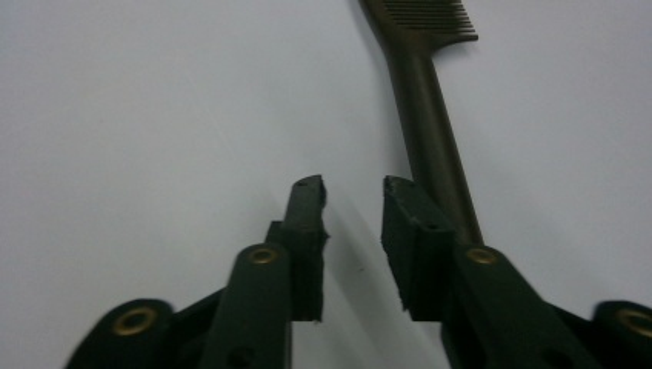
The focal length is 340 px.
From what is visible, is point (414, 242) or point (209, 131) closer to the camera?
point (414, 242)

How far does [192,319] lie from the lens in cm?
6.2

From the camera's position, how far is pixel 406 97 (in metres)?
0.14

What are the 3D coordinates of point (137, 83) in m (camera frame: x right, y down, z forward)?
(-0.083, -0.044, 0.146)

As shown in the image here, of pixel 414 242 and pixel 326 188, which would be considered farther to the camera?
pixel 326 188

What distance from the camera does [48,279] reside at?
0.12 m

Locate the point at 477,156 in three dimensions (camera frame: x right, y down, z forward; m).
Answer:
(0.064, -0.012, 0.140)

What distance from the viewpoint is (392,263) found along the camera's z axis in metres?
0.09

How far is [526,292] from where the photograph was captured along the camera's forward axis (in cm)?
5.9

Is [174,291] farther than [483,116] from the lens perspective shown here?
No

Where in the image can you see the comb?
(429, 99)

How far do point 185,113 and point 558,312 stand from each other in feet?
0.47

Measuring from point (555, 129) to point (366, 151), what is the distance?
3.32 inches

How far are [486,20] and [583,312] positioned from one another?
0.14 metres

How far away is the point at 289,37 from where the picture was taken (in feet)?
0.51

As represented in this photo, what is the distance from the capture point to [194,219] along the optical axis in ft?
0.42

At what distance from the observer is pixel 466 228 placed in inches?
3.76

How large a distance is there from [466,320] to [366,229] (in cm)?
6.8
